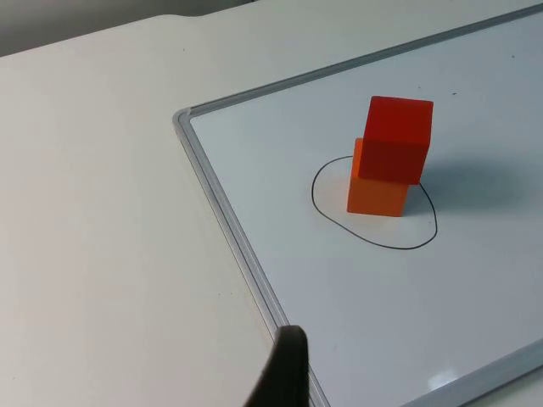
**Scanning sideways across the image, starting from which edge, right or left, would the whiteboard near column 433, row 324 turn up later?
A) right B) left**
B) left

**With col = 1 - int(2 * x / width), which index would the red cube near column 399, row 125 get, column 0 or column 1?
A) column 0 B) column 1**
A) column 0

